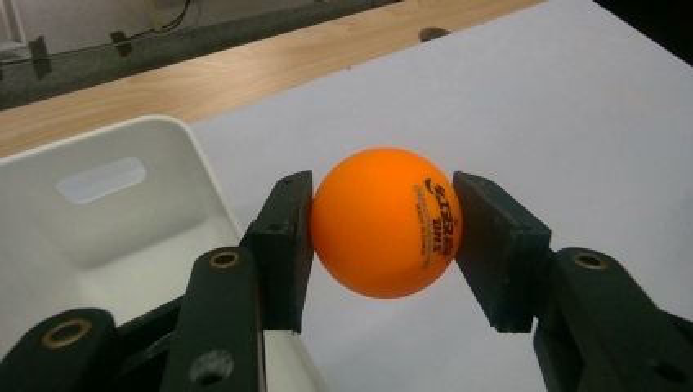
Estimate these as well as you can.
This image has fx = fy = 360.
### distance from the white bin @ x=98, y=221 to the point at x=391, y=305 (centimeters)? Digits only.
19.0

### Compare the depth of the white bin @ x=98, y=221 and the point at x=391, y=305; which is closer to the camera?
white bin @ x=98, y=221

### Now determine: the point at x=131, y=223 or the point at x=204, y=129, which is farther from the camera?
point at x=204, y=129

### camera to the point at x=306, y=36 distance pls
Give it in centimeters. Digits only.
41.5

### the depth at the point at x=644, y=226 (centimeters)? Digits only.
30.4

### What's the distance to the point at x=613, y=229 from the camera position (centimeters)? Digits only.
29.9

